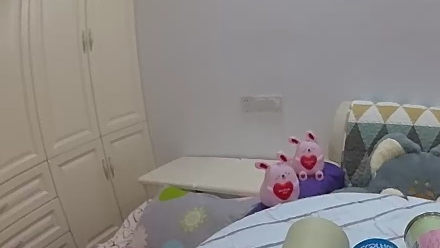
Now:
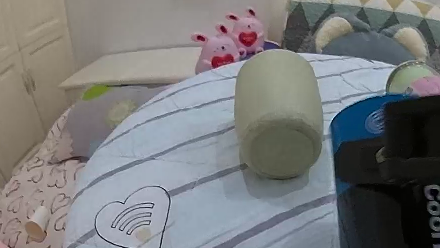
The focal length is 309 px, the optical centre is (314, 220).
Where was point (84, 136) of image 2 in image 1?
[159, 234]
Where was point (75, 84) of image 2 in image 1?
[152, 181]
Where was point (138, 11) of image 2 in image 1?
[211, 119]
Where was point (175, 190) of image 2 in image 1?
out of view
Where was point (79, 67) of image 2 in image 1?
[157, 162]
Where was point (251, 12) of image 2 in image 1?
[311, 136]
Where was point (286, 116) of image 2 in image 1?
out of view
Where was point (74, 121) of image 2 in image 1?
[150, 218]
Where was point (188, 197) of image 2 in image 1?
out of view
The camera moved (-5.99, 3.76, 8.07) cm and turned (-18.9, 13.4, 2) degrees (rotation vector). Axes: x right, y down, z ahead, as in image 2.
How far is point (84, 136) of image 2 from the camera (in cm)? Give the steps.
In image 1: (159, 234)
Lens distortion: too large to triangulate
Depth by eye ≈ 87.7 cm
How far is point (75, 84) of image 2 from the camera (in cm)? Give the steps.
In image 1: (152, 181)
Lens distortion: too large to triangulate
Depth by eye ≈ 102.2 cm
